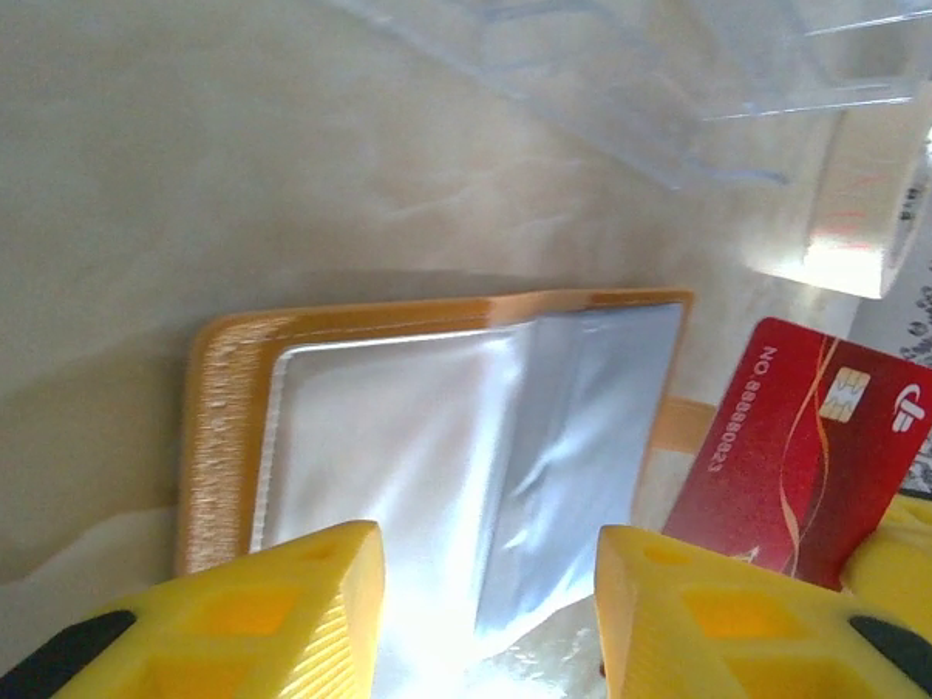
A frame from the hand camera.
If a portrait-mode effect kept the foreground crisp and blurred the background, which of the red credit card located at (823, 424) or the tape roll would end up blurrier? -> the tape roll
If the gripper moved right, as seen from its wrist camera, would that carry it toward the tape roll? -> yes
If someone blew on the tape roll from the side facing away from the middle of the photo, which way would it drift in the image, left or right? -> left
Using a camera frame where z increases straight out from the lens, is the z value of the red credit card located at (823, 424) larger than that of the tape roll? -> no
Would taping a card over the left half of the image leave the red credit card located at (823, 424) mostly uncovered? -> yes
Which edge of the image, right or left, is the gripper closer to than the red credit card located at (823, 424) is? -> left
